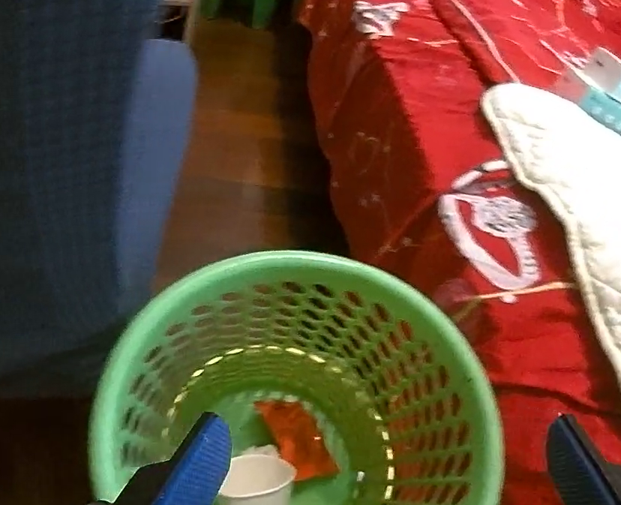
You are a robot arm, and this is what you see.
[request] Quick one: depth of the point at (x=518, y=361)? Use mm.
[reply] 348
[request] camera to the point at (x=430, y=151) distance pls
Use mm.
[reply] 519
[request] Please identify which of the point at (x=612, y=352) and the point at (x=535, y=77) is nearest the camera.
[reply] point at (x=612, y=352)
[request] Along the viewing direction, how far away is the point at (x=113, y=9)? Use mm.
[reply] 109
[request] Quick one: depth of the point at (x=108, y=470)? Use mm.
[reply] 228
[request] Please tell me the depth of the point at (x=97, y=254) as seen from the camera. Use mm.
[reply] 209
